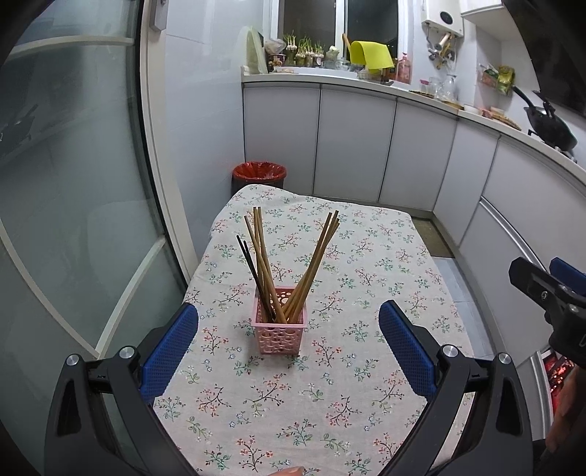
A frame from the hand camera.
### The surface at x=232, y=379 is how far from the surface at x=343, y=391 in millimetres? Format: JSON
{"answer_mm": 179}

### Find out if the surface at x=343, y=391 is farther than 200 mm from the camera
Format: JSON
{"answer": true}

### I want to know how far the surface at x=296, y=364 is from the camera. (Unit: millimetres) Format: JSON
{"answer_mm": 337}

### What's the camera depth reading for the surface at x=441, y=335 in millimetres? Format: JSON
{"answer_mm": 360}

